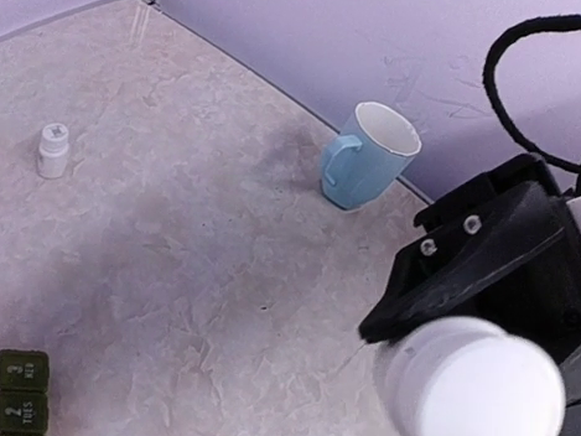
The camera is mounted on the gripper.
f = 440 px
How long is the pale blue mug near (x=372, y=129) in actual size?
12.8 cm
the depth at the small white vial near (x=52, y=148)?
32.7 cm
